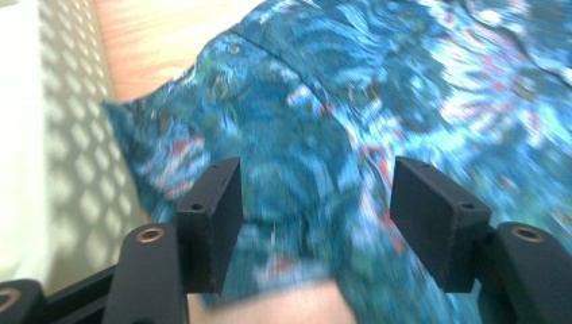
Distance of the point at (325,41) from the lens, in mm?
The point at (325,41) is at a depth of 201 mm.
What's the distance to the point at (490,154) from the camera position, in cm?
The z-distance from the camera to the point at (490,154) is 16.5 cm.
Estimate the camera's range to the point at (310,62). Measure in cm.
The z-distance from the camera to the point at (310,62) is 19.4 cm.
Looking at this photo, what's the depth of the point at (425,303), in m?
Seen from the camera, the point at (425,303) lies at a depth of 0.129 m.
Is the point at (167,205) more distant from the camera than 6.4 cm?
yes
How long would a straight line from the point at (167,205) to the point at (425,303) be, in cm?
Taking depth into account, the point at (167,205) and the point at (425,303) are 13.0 cm apart.
